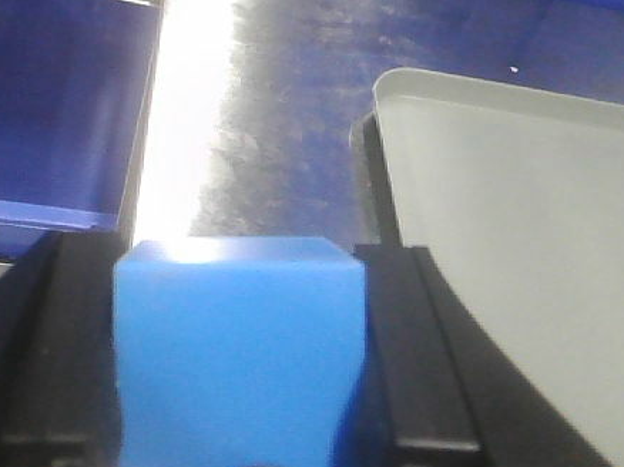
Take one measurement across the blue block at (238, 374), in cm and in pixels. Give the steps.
True size ≈ 3.2 cm
Edge pixels: (118, 374), (359, 374)
Size in pixels = 359 - 118 = 241 px
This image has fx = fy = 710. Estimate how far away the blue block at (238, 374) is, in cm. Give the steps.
Depth = focal length · true size / size in pixels = 710 · 3.2 / 241 = 9.4 cm
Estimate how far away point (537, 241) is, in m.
0.39
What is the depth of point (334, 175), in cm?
39.2
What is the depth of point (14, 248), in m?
0.87
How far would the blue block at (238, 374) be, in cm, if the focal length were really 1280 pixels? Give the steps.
Depth = focal length · true size / size in pixels = 1280 · 3.2 / 241 = 17.0 cm
